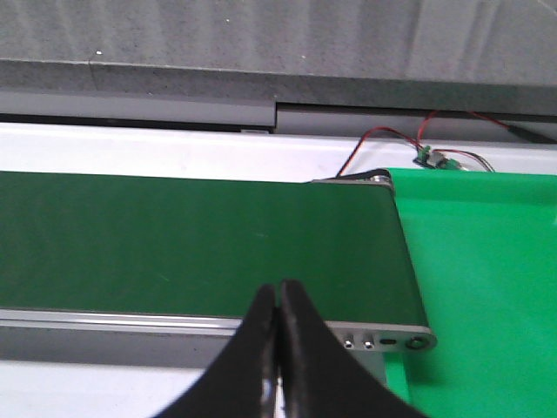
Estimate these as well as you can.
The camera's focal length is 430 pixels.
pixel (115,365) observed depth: 33.8 cm.
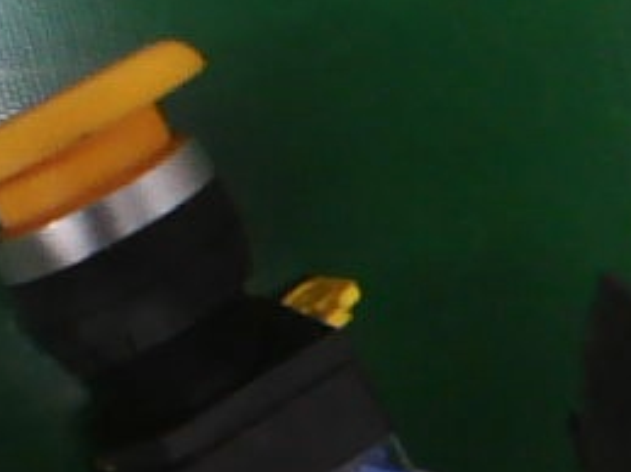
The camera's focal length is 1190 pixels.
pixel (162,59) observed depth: 14.5 cm.
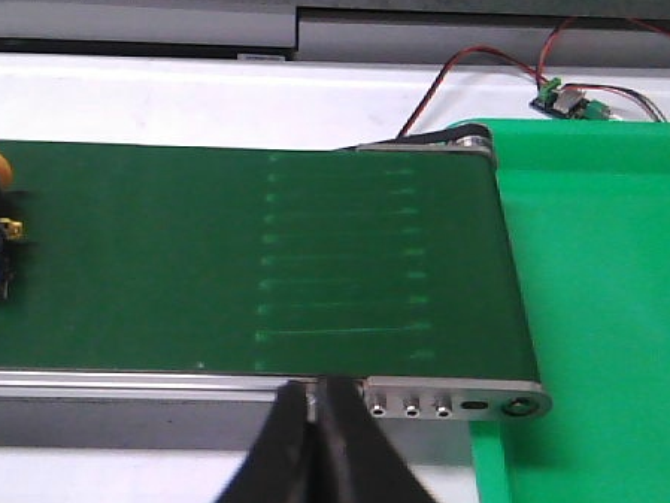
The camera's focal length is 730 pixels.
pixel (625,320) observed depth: 42.2 cm.
